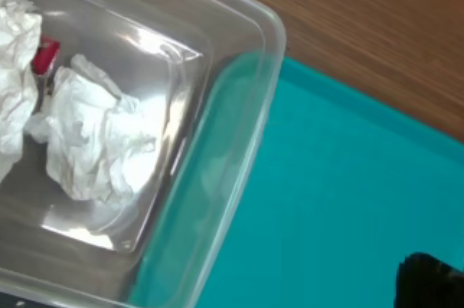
What is the separation between the fingertips and the teal tray located at x=371, y=192? Answer in cm. A rough figure will do. Reply in plain English.
Answer: roughly 35 cm
